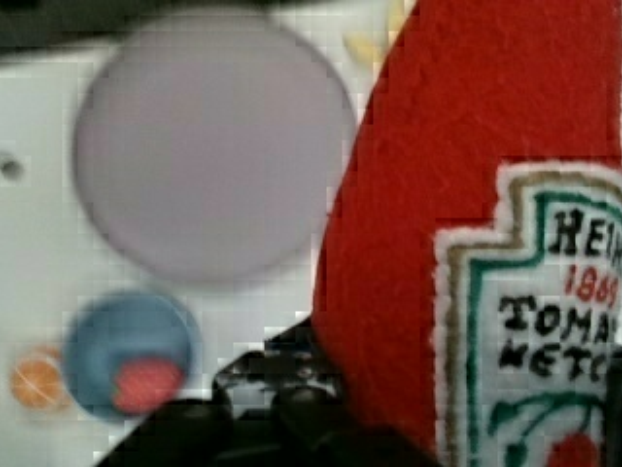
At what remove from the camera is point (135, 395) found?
1.745ft

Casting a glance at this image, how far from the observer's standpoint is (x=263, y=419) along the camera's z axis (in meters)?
0.109

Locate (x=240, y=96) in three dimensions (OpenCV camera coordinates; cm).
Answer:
(-5.9, -11.4, 49.8)

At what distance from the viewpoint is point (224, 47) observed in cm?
49.4

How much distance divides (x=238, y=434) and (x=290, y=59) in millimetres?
432

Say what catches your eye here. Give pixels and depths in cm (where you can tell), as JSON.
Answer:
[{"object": "bare plate", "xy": [212, 146], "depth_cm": 50.2}, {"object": "ketchup", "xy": [475, 195]}]

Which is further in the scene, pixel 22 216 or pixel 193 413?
pixel 22 216

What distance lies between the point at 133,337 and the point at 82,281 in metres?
0.066

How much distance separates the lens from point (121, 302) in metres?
0.527

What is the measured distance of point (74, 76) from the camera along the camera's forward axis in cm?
50.0

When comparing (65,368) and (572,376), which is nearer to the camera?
(572,376)

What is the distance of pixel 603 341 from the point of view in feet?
0.390

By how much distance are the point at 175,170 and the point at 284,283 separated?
13.5 centimetres

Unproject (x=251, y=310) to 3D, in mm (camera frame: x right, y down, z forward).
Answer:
(-52, 68, 530)

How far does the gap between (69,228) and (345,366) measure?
0.453 m

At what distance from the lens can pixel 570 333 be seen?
11.7cm

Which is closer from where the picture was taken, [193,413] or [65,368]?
[193,413]

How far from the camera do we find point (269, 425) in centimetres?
10.8
